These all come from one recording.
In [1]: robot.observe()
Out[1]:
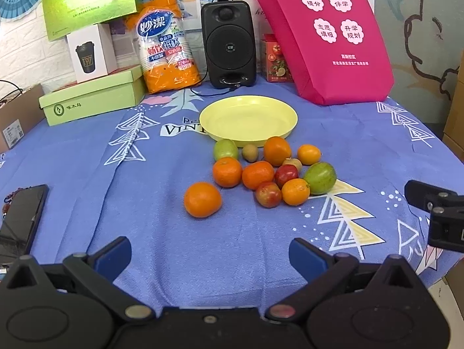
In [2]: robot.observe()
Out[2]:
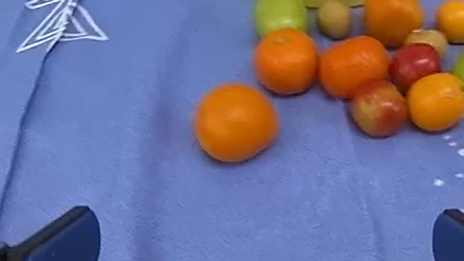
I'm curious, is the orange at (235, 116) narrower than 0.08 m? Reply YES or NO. YES
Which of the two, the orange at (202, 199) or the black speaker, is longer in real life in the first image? the black speaker
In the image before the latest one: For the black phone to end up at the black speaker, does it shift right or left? right
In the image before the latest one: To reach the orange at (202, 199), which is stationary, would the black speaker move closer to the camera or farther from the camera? closer
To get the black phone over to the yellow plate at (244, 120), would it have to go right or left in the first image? right
